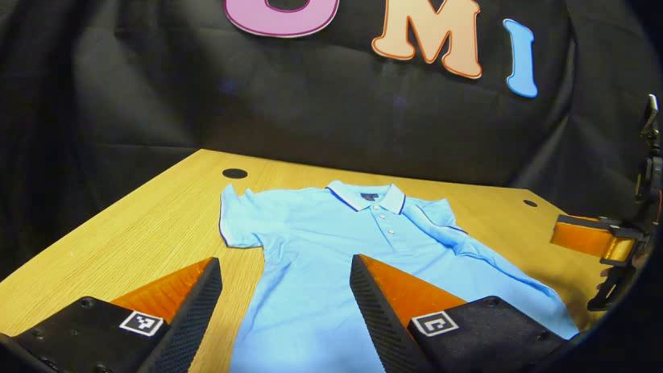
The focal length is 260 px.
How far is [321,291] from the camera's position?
24.1cm

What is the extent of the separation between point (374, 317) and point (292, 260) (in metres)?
0.191

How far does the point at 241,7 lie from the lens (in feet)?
1.388

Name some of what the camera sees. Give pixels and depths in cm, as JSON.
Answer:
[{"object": "wooden table", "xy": [153, 237], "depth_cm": 24.9}]

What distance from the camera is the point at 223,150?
59.0cm

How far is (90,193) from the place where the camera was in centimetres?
50.7

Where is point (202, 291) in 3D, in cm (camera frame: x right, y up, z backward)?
(-5.9, -6.1, -10.5)

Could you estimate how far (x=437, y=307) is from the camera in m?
0.093

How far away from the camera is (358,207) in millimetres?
455

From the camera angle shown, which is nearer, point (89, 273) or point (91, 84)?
point (89, 273)

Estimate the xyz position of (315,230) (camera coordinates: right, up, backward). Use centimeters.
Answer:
(-2.2, -7.1, -36.5)

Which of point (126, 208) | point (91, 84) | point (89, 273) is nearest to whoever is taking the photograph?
point (89, 273)

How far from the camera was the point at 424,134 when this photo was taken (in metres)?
0.620

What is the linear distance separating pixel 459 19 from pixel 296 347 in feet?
2.639

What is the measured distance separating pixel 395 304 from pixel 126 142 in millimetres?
693

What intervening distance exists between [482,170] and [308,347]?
735 mm

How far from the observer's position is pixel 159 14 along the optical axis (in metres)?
0.384
